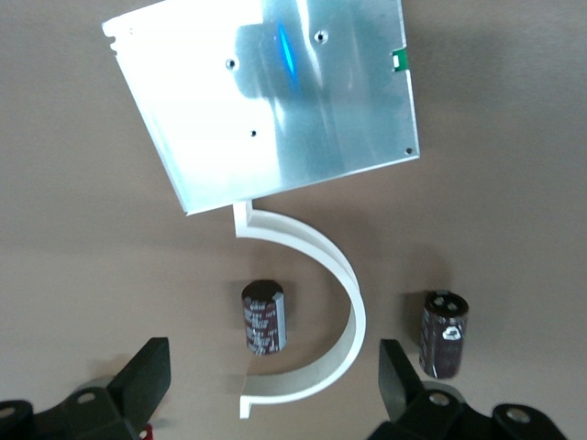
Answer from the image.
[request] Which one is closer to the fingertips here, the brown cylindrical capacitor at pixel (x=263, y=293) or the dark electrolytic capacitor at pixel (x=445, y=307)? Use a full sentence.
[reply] Looking at the brown cylindrical capacitor at pixel (x=263, y=293) and the dark electrolytic capacitor at pixel (x=445, y=307), the one closer to the robot's fingers is the brown cylindrical capacitor.
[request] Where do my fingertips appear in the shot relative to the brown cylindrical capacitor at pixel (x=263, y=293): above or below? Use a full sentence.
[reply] In the shot, the fingertips are below the brown cylindrical capacitor at pixel (x=263, y=293).
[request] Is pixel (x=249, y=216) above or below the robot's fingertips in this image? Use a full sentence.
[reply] In the image, pixel (x=249, y=216) is above the robot's fingertips.
